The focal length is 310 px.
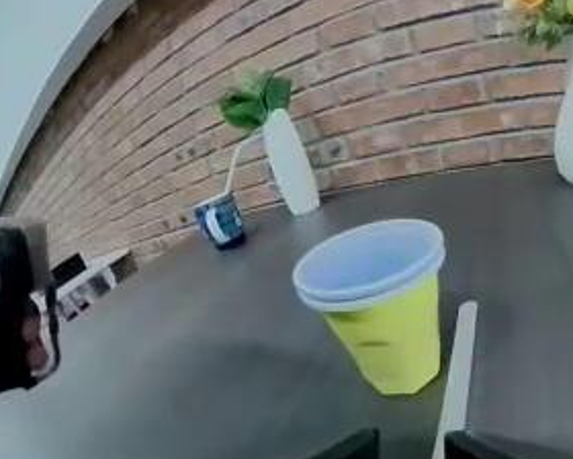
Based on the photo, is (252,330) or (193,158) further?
(193,158)

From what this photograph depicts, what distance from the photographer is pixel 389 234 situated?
17.0 centimetres

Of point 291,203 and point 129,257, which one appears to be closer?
point 291,203

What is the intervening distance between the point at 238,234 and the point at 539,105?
0.61 metres

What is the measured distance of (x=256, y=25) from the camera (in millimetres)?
696

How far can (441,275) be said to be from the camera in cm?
24.5

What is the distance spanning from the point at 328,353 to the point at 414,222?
0.12 meters

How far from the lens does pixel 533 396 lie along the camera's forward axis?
0.10m

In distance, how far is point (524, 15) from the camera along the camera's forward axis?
0.26 metres

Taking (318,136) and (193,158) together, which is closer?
(318,136)

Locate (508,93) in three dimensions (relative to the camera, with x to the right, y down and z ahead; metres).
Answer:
(0.382, -0.274, 0.457)

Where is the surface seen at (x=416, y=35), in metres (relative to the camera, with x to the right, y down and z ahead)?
(0.216, -0.380, 0.519)

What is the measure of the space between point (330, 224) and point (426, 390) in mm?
381

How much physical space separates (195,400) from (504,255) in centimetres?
29.4

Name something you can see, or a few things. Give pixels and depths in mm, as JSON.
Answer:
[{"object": "white straw", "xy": [455, 390], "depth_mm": 132}, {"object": "yellow cup", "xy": [377, 302], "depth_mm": 116}]

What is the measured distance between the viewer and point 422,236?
5.89 inches

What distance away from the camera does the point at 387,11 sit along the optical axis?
0.53 metres

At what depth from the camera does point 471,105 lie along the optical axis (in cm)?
50.5
